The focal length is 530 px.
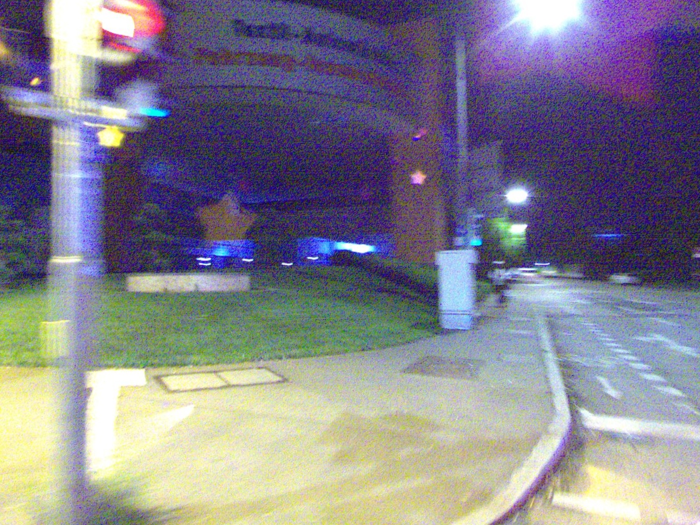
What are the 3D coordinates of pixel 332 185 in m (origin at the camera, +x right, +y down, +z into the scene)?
(-2.08, -8.46, 60.04)

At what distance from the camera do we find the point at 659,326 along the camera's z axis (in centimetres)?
1503

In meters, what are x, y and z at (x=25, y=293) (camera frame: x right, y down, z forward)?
(-8.42, 0.78, 12.85)

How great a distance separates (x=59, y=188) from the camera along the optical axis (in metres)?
53.6

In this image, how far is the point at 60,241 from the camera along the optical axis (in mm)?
49218

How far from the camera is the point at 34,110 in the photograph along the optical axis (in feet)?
8.62

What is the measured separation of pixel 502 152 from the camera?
18305mm

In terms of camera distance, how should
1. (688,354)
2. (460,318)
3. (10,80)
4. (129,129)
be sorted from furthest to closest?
1. (460,318)
2. (688,354)
3. (129,129)
4. (10,80)

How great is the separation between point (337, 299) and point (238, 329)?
5.96 meters

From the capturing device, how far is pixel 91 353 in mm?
7216

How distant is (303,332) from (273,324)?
60 centimetres

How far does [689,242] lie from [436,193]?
85.6 feet

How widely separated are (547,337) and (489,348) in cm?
270

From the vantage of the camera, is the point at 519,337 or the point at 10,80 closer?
the point at 10,80

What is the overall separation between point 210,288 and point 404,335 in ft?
14.9

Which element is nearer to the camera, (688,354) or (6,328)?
(6,328)

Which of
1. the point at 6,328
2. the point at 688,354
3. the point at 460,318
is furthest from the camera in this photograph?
the point at 460,318

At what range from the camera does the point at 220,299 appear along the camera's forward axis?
35.0ft

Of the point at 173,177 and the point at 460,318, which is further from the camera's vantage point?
the point at 173,177

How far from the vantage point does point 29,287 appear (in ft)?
47.0

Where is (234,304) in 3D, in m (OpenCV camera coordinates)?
(-2.34, 0.81, 10.47)

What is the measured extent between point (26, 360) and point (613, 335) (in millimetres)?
12194

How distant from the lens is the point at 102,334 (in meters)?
8.11
